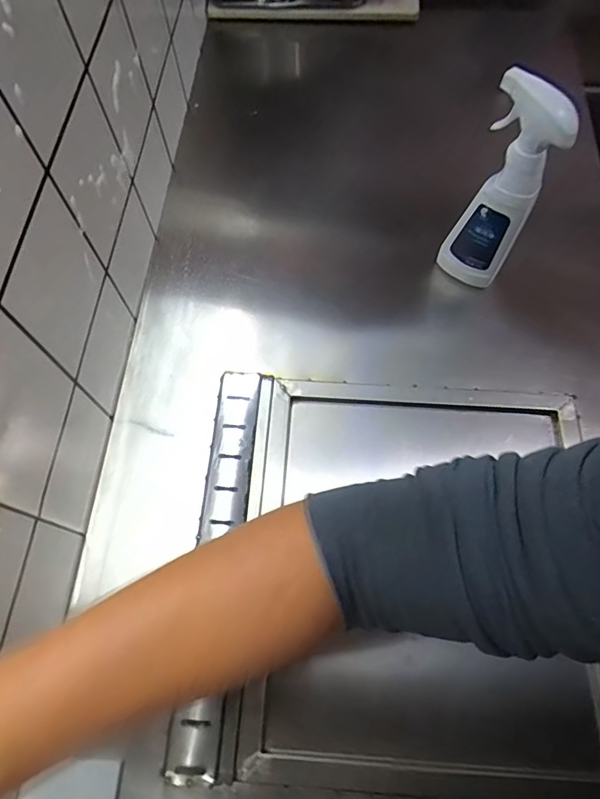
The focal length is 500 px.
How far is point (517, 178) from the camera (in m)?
0.605
